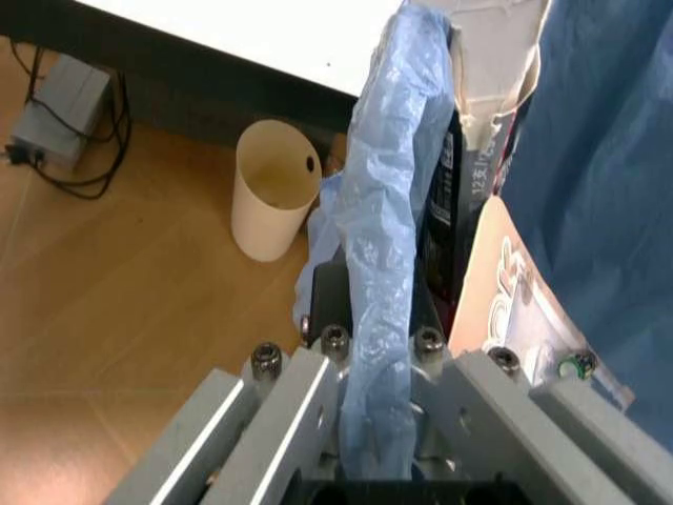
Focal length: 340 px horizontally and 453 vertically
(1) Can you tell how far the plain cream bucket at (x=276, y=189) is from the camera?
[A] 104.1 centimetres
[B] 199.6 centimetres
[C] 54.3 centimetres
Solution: A
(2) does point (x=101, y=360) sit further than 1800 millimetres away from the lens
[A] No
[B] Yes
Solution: A
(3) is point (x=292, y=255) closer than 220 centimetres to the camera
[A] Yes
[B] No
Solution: A
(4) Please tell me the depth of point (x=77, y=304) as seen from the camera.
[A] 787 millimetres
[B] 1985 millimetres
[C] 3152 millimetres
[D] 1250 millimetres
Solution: A
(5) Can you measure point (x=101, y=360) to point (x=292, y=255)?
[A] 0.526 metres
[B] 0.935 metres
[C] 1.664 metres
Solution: A
